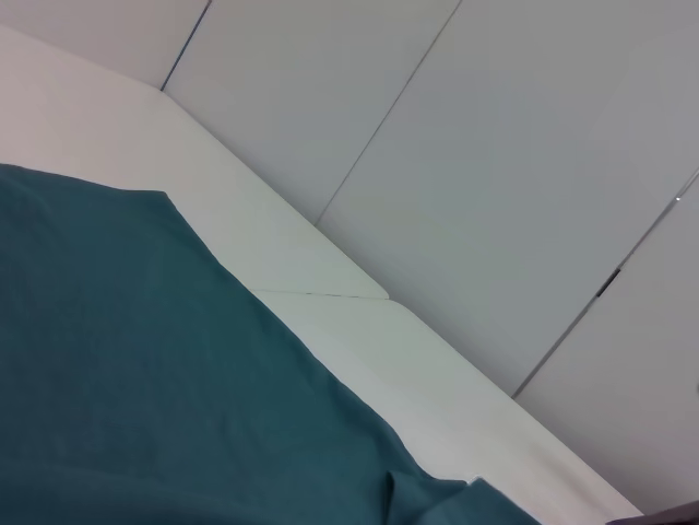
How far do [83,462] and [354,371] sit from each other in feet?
1.06

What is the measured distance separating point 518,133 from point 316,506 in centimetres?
62.7

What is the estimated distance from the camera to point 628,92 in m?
0.81

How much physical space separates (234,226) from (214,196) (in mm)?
80

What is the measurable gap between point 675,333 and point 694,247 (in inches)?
3.90

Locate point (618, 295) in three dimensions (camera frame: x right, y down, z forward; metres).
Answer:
(0.330, 0.034, 0.801)

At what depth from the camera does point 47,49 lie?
0.94 meters

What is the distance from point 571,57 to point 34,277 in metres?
0.69

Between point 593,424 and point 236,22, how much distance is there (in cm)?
81.6

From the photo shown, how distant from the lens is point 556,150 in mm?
847

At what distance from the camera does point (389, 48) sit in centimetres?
97.5

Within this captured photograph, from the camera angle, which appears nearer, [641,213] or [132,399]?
[132,399]

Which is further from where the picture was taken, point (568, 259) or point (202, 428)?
point (568, 259)

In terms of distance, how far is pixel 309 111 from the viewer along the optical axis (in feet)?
3.41

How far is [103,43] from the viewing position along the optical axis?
1030 mm

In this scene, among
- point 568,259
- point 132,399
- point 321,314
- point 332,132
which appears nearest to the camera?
point 132,399

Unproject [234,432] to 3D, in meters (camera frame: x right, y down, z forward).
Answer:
(-0.065, 0.100, 0.405)

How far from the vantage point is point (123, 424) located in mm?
354

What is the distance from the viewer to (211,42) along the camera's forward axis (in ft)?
3.70

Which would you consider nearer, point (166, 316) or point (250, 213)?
point (166, 316)

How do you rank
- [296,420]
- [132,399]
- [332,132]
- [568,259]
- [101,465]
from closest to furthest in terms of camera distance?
1. [101,465]
2. [132,399]
3. [296,420]
4. [568,259]
5. [332,132]

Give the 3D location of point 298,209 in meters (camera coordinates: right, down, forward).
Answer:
(-0.068, -0.090, 1.042)

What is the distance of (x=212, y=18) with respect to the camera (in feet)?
3.69
